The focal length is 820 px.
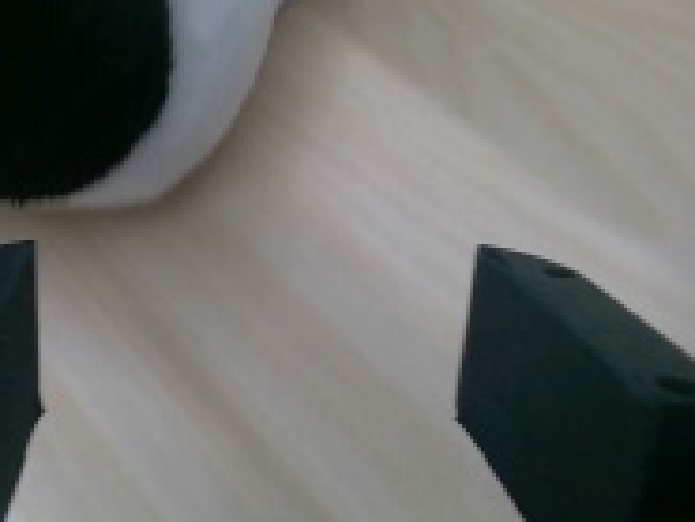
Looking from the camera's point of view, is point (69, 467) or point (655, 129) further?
point (655, 129)

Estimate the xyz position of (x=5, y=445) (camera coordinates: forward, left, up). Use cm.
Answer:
(8.1, 3.6, -2.0)

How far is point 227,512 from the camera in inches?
6.77

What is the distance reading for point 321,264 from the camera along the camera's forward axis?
0.205 meters

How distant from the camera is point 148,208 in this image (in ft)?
0.699

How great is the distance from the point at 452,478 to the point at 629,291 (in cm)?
6.2

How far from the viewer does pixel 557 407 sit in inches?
3.53

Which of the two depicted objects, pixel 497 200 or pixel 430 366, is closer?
pixel 430 366

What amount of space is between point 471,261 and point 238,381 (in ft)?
0.208

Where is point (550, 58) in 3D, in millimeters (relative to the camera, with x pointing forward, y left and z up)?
(242, -55, 57)

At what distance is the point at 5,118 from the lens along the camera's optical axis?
141 mm

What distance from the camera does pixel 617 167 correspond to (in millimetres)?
222

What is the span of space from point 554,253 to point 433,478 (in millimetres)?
64

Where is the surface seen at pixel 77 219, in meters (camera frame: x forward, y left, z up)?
(0.211, 0.072, 0.011)

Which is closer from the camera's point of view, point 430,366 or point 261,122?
point 430,366

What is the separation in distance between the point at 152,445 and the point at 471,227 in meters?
0.094

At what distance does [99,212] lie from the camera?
212 millimetres

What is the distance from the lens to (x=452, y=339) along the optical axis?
0.196m

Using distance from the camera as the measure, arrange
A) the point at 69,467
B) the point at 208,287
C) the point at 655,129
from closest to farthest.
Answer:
1. the point at 69,467
2. the point at 208,287
3. the point at 655,129

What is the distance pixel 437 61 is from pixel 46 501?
158mm

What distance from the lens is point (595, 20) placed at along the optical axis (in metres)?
0.250

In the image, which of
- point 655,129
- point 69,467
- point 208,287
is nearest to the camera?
point 69,467

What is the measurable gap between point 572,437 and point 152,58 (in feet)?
0.349
